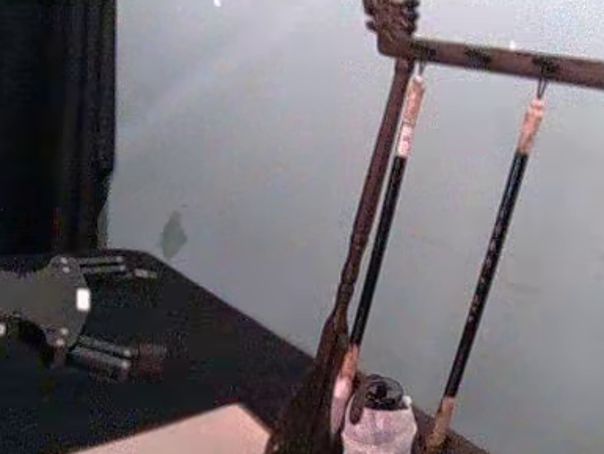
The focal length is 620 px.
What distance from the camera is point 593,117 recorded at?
476 millimetres

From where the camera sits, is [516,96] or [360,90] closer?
[516,96]

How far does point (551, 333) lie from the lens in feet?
1.66

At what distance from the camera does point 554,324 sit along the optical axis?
502 mm

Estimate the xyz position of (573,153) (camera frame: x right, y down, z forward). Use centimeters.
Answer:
(21.7, -5.9, 48.8)

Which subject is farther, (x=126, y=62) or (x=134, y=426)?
(x=126, y=62)

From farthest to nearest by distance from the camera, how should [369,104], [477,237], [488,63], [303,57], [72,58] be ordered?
1. [72,58]
2. [303,57]
3. [369,104]
4. [477,237]
5. [488,63]

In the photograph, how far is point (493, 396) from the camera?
546 mm

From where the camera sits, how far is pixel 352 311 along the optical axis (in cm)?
66.9

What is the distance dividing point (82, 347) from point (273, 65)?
1.476ft

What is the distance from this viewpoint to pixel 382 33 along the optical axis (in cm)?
42.7

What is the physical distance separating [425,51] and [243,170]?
435mm

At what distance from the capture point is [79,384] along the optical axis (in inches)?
22.83

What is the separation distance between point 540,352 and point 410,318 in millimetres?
140

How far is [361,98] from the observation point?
0.65 m

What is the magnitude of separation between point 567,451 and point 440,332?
15.6 cm

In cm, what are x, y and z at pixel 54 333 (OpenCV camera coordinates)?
(-15.9, 6.9, 40.1)

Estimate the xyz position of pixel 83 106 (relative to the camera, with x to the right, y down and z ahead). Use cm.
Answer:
(-34.4, -18.9, 101.6)

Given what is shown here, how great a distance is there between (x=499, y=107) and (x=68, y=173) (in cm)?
73.2

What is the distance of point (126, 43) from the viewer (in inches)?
39.49

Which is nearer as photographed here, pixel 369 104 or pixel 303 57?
pixel 369 104

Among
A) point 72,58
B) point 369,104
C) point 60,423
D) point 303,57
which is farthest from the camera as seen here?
point 72,58

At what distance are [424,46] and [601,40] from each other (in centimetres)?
17.1
